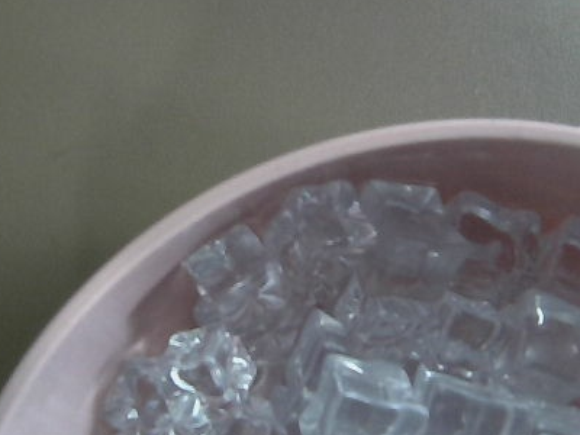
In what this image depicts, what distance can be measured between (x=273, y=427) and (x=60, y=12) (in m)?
0.140

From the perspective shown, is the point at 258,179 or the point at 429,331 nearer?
the point at 258,179

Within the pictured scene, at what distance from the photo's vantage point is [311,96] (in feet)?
0.702

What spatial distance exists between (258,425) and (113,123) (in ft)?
0.338

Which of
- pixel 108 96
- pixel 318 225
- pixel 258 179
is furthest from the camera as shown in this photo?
pixel 108 96

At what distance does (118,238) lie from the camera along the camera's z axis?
216mm

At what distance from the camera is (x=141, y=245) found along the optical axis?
0.393 ft

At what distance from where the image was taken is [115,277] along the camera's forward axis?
4.71 inches

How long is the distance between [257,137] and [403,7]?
0.062 m

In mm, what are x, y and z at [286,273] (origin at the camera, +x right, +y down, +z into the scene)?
(-1, 14, 168)

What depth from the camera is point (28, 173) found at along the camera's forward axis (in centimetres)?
21.2

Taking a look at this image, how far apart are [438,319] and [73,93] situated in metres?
0.130

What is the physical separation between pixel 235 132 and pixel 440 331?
0.295 feet

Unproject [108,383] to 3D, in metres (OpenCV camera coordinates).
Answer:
(-0.047, 0.043, 0.174)

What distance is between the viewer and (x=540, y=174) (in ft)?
0.483

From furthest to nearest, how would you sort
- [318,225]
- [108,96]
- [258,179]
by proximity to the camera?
1. [108,96]
2. [318,225]
3. [258,179]

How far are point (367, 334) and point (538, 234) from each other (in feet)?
0.170

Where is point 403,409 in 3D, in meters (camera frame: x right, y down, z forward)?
(0.028, 0.047, 0.169)

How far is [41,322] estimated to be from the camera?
21.8 centimetres

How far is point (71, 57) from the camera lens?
0.209 metres

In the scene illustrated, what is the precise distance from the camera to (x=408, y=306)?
170 mm

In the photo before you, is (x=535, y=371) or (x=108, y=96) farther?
(x=108, y=96)

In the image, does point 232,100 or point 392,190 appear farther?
point 232,100
